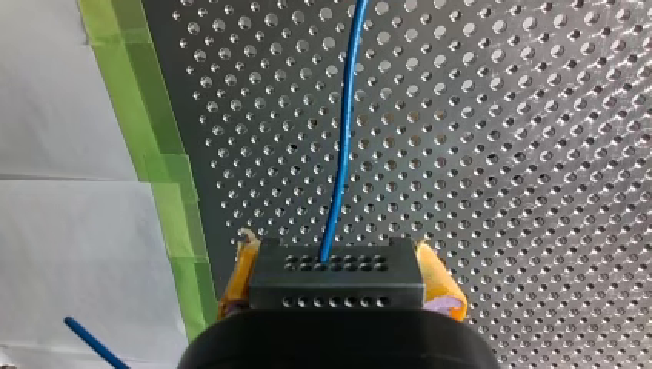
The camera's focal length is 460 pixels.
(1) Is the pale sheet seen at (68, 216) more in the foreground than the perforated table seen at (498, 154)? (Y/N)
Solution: N
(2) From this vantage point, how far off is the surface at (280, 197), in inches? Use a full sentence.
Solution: The range from the camera to the surface at (280, 197) is 16in.
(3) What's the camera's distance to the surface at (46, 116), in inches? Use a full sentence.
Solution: The range from the camera to the surface at (46, 116) is 16in.
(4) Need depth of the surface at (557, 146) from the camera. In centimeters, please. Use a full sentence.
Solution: The surface at (557, 146) lies at roughly 36cm from the camera.
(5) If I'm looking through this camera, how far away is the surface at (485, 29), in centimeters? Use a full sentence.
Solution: The surface at (485, 29) lies at roughly 33cm from the camera.
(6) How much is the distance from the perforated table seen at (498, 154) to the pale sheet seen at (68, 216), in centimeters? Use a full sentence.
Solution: Measured point to point, the perforated table seen at (498, 154) and the pale sheet seen at (68, 216) are 40cm apart.
